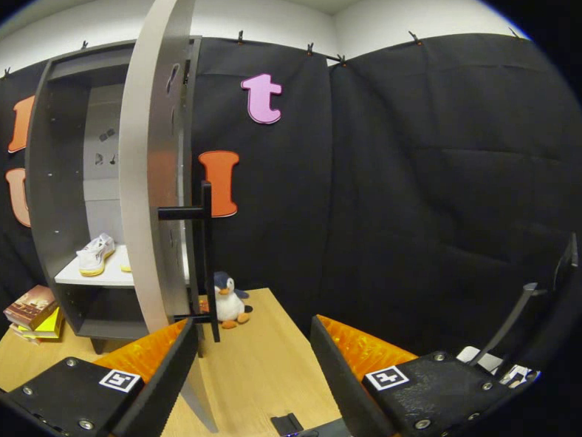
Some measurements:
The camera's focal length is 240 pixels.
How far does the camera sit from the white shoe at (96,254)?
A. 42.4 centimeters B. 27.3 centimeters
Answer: A
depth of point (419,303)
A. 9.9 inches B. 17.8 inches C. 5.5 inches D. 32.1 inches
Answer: D
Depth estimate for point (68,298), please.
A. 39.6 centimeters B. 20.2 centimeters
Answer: A
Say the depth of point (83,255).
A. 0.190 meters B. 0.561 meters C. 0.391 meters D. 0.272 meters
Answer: C
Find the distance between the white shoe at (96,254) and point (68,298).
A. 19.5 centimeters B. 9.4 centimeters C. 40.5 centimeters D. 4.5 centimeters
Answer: A
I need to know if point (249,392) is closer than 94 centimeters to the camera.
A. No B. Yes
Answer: B
